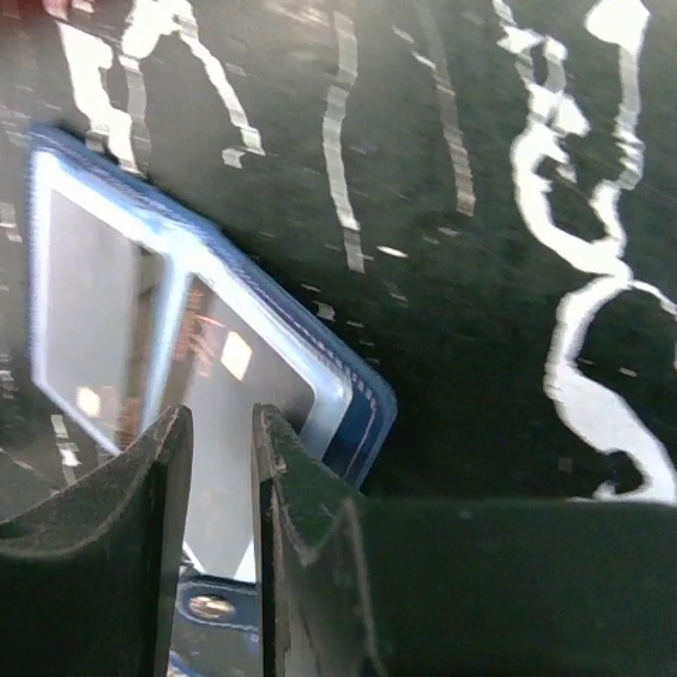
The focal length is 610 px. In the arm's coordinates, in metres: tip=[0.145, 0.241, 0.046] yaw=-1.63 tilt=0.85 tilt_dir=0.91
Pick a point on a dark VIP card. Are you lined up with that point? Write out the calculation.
Dark VIP card: at (229, 373)
Spot straight below the gripper: (259, 393)
Offset right in the image ~ -0.012 m
Offset up in the image ~ 0.001 m
Image right, in the arm's axes = (cos(yaw), sin(yaw)) = (cos(-1.63), sin(-1.63)) = (-0.059, -0.998)
Image up, in the arm's axes = (-sin(yaw), cos(yaw)) = (0.998, -0.059)
Move = offset right * image right + offset up * image up = -0.012 * (-0.059, -0.998) + 0.001 * (0.998, -0.059) = (0.002, 0.012) m
Goal = tip + move = (0.145, 0.241) + (0.002, 0.012) = (0.147, 0.253) m
Length of the move = sqrt(0.002**2 + 0.012**2) = 0.012 m
Lined up (within 0.02 m)? 0.012 < 0.02, so yes
